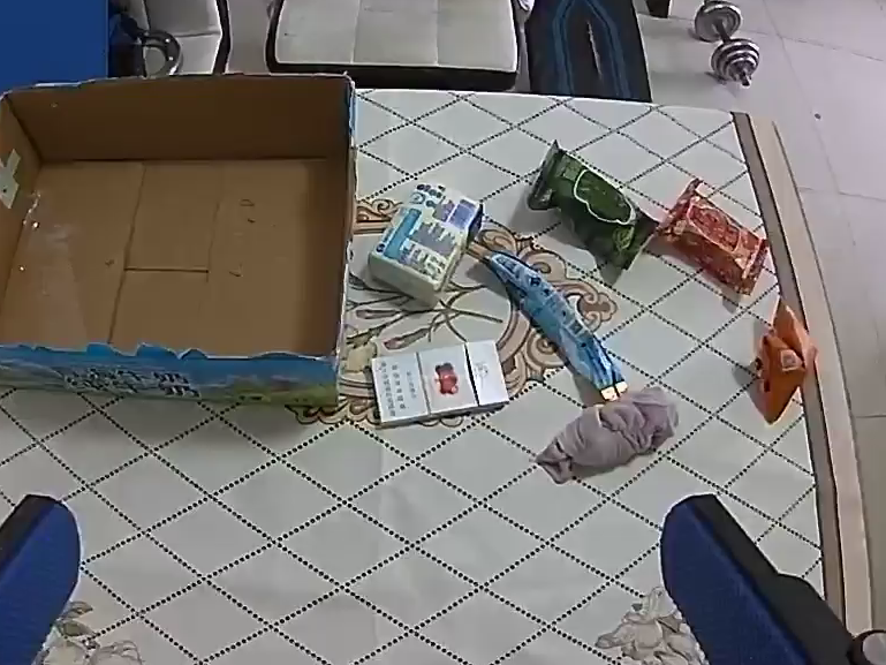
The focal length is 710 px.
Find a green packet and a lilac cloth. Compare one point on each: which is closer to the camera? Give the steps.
Green packet: at (603, 218), depth ~ 60.1 cm
Lilac cloth: at (608, 436), depth ~ 52.2 cm
Depths: 52.2 < 60.1
Answer: lilac cloth
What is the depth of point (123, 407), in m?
0.570
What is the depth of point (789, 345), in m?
0.546
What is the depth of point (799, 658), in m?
0.070
